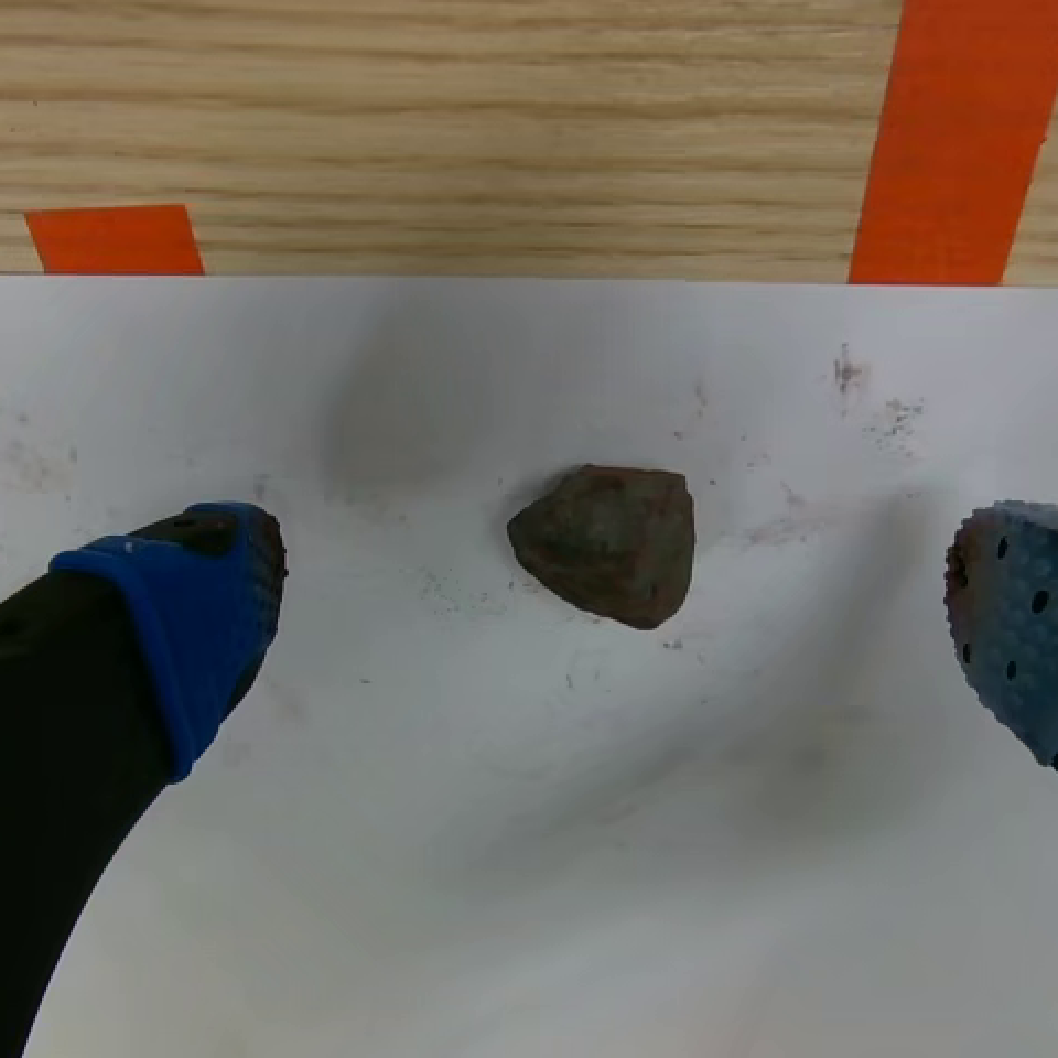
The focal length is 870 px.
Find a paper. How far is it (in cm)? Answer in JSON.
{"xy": [538, 880], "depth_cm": 17.0}
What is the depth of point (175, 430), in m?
0.119
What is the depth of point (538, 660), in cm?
14.1
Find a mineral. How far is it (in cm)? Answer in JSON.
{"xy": [602, 543], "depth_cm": 11.2}
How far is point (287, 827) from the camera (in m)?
0.161
